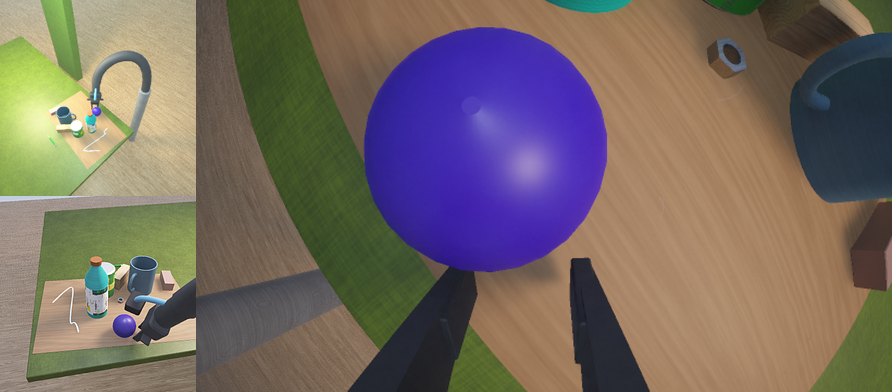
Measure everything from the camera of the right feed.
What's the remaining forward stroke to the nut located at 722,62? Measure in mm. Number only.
54

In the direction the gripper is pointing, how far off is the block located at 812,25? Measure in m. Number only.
0.056

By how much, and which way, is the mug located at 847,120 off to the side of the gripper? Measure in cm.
right by 16.3

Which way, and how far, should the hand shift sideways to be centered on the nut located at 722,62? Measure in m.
right by 0.097

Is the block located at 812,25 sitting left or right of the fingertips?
right

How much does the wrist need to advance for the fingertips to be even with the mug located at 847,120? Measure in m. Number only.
0.019

